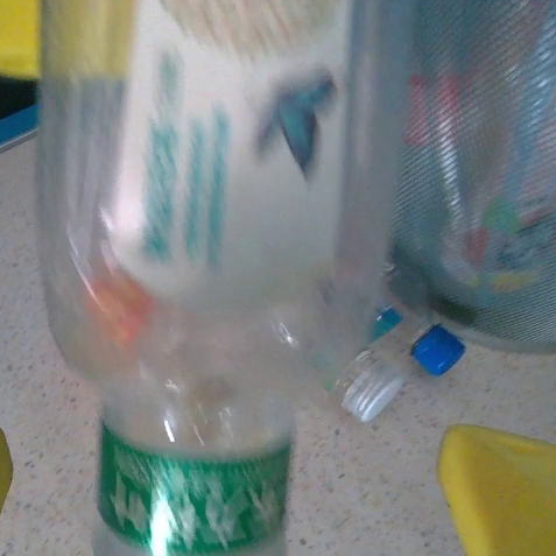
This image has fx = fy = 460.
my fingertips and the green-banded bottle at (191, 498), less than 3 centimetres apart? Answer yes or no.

yes

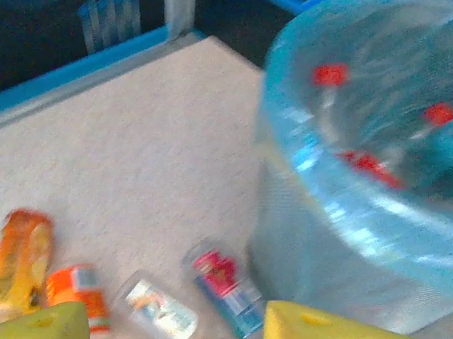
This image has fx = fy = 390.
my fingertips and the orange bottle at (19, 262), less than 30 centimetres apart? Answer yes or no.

no

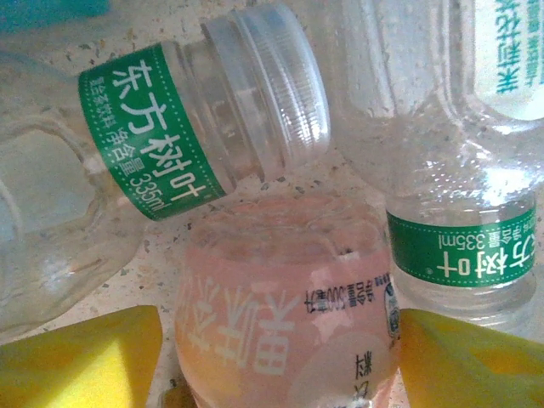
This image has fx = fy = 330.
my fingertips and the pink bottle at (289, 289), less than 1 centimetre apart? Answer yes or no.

no

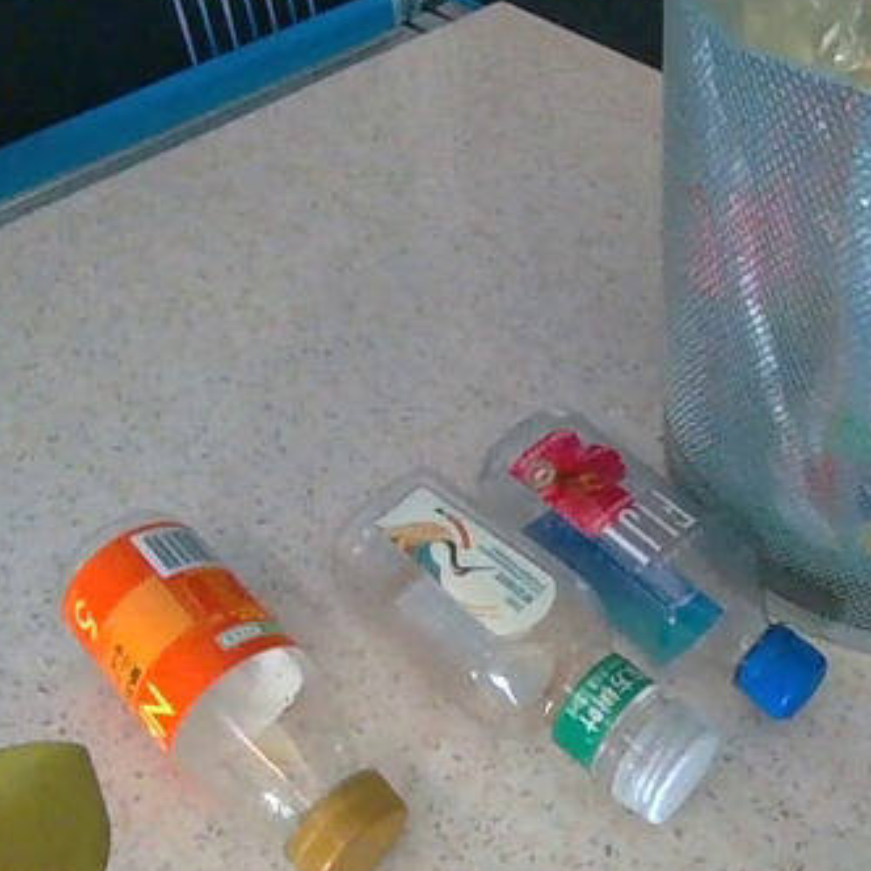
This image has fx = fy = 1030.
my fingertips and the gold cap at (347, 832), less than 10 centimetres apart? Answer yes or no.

no

